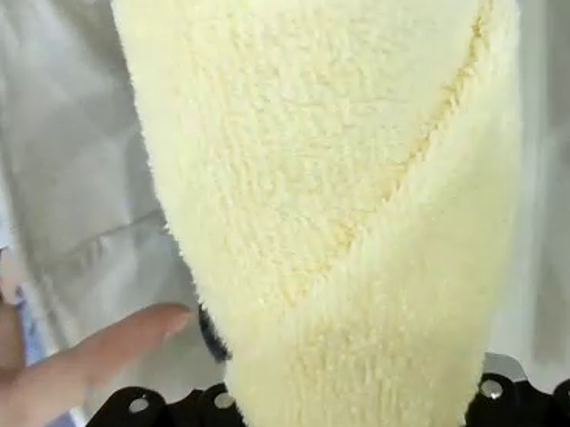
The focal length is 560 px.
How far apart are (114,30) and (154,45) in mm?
184

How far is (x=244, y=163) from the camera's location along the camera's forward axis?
81mm

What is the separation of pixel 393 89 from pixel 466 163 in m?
0.016

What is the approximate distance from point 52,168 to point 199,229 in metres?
0.172

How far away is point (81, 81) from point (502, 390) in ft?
0.693

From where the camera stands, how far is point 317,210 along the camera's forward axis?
0.267ft

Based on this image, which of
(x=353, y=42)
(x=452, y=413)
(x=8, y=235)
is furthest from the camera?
(x=8, y=235)

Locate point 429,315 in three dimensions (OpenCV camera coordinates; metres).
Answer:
(0.023, 0.017, 0.087)

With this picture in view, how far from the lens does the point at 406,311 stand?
8.6cm

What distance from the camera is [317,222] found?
0.082 m

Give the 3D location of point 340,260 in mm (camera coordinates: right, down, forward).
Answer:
(8, 7, 83)

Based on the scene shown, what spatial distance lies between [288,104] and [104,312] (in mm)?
227

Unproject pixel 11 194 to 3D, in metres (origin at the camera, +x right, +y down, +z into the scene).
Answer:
(-0.113, -0.006, 0.213)

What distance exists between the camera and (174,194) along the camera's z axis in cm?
8.9

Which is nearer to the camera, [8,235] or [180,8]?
[180,8]

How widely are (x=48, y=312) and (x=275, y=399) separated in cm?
17.7

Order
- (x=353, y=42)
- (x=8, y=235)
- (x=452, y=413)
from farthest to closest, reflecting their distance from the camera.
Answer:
(x=8, y=235) → (x=452, y=413) → (x=353, y=42)

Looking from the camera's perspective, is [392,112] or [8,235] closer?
[392,112]

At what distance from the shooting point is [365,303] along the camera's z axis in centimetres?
8.4

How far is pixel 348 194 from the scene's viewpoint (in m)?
0.080

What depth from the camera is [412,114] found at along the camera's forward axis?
0.078 metres

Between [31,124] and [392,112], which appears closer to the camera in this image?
[392,112]

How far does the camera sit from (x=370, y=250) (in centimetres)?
8.1
